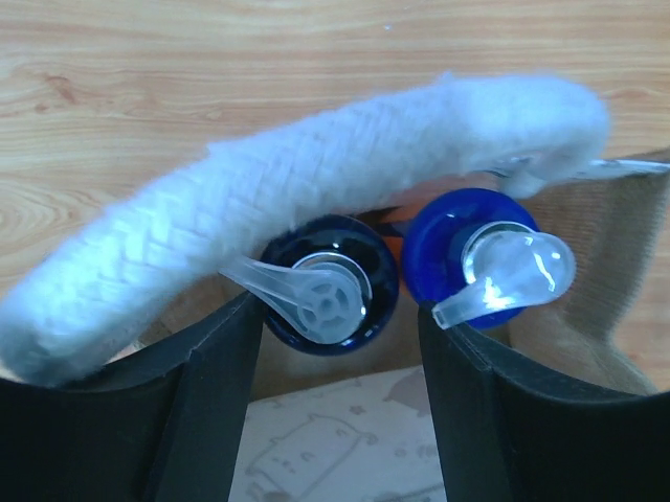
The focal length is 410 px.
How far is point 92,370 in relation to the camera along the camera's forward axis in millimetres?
74

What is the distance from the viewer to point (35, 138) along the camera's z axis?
0.903 feet

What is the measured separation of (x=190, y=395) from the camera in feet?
0.266

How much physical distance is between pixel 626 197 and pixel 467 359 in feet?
0.347

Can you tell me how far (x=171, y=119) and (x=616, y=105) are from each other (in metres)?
0.314

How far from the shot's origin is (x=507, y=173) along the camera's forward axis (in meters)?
0.142

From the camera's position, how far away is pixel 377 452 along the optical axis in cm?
20.2

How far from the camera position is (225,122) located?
0.280 m

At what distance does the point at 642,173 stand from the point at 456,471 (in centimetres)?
11.8

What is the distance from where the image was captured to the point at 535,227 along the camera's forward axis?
15.6 cm

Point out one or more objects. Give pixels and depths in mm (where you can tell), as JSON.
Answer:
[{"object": "dark blue pump", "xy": [335, 314], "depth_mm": 109}, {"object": "white handle", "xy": [314, 178]}]

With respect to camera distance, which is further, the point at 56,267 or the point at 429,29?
the point at 429,29

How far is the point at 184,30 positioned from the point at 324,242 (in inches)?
8.68

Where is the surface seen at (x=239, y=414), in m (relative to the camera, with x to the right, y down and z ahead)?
(-0.030, 0.047, 0.119)

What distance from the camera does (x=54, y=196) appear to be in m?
0.278

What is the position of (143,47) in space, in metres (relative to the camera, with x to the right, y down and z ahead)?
(-0.134, -0.141, 0.275)

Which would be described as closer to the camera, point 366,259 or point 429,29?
point 366,259
